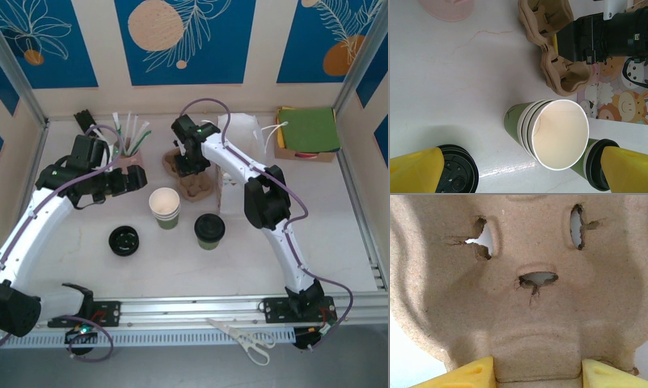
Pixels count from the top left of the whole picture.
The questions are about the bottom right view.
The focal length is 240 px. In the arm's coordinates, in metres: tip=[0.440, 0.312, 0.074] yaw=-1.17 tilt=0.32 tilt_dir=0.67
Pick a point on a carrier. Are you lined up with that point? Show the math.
Carrier: at (526, 234)
Going straight down, the gripper lands at: (540, 371)
Gap right in the picture: about -0.010 m
Gap up in the picture: about 0.055 m
Picture right, in the arm's axes = (cos(yaw), sin(yaw)) = (cos(-1.17), sin(-1.17)) = (0.390, -0.921)
Picture up, in the arm's axes = (-sin(yaw), cos(yaw)) = (0.921, 0.390)
Move = gap right * picture right + gap up * picture up = -0.010 * (0.390, -0.921) + 0.055 * (0.921, 0.390) = (0.047, 0.031) m
Goal = tip + move = (0.440, 0.312) + (0.047, 0.031) = (0.487, 0.343) m
Distance to move = sqrt(0.047^2 + 0.031^2) = 0.056 m
Lined up (within 0.02 m)? 0.056 >= 0.02, so no
